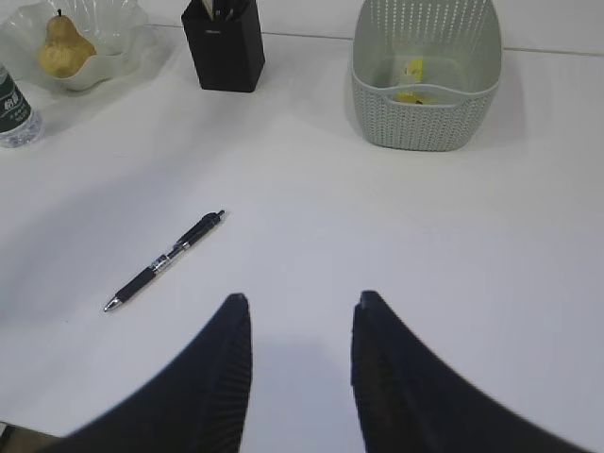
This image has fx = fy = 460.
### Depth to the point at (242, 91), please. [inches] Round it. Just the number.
24

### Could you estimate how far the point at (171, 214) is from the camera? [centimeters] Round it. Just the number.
50

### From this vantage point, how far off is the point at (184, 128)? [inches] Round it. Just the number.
23

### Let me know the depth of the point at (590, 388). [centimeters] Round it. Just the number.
36

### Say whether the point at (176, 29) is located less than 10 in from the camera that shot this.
No

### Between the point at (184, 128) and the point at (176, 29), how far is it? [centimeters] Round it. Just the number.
23

